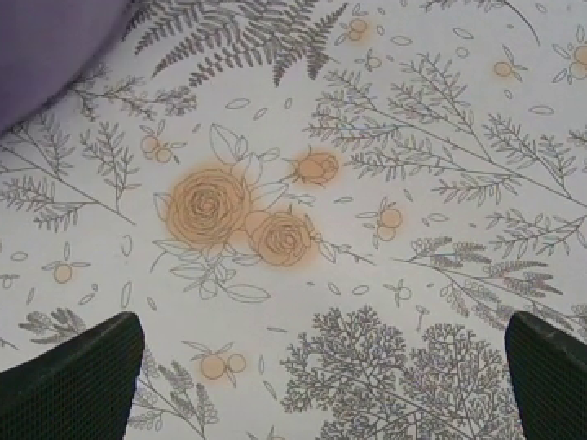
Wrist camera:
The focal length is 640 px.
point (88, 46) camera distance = 33.2 centimetres.
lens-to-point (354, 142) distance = 31.6 centimetres.
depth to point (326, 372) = 27.9 centimetres.
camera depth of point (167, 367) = 29.1 centimetres.
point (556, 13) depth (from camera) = 32.4 centimetres.
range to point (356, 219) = 30.2 centimetres.
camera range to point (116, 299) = 30.6 centimetres.
